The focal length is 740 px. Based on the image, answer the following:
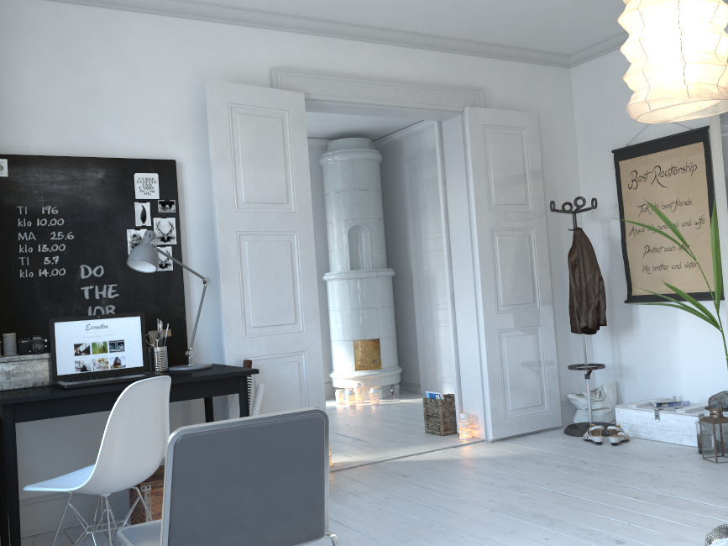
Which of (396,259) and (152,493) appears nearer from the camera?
(152,493)

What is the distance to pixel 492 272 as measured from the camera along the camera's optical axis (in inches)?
207

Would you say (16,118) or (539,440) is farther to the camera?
(539,440)

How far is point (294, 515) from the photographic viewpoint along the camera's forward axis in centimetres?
192

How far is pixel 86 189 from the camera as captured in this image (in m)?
3.90

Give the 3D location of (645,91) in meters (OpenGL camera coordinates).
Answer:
(0.90, 0.58, -2.40)

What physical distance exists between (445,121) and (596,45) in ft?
4.17

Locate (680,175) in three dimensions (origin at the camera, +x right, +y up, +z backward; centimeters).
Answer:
(214, 66, -507)

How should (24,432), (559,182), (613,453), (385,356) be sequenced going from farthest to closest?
(385,356), (559,182), (613,453), (24,432)

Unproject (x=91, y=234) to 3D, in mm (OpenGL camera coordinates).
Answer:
(-1433, 201, -3896)

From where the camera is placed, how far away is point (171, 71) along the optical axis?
13.9 feet

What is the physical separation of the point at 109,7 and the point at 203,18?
53 cm

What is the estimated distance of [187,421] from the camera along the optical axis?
163 inches

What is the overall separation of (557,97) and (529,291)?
1588mm

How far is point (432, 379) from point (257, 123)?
414cm

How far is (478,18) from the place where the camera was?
4.84 metres

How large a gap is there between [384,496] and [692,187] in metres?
2.91

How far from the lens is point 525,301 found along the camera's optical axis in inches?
212

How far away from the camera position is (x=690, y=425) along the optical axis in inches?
183

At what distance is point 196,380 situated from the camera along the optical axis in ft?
11.2

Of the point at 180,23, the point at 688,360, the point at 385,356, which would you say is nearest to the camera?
the point at 180,23

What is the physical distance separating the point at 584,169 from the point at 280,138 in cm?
261

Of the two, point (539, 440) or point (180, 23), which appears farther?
point (539, 440)
